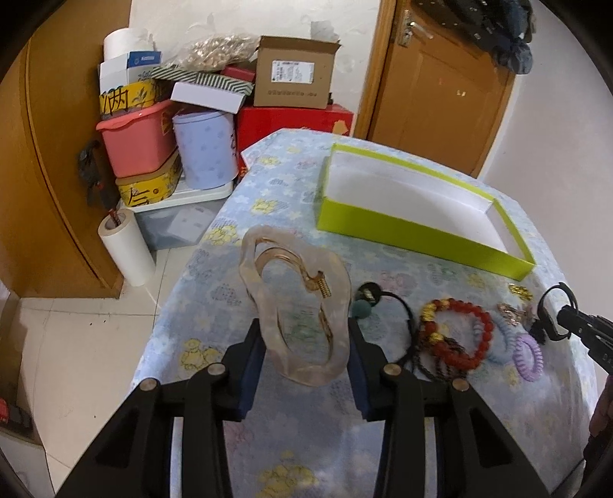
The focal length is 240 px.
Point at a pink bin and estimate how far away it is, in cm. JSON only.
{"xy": [139, 140], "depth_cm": 48.3}
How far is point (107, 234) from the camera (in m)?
0.509
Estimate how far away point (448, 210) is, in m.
0.272
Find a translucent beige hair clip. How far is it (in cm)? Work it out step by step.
Pixel: (322, 270)
Opposite edges: (259, 316), (350, 283)
Span in pixels = √((350 - 259)² + (316 - 283)²) = 97 px
Physical span ≈ 4.4 cm
Depth = focal length · physical span / span in pixels = 240 · 4.4 / 97 = 10.9 cm
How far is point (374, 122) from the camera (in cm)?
84.5
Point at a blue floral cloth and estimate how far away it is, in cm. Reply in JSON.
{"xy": [303, 441], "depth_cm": 9.9}
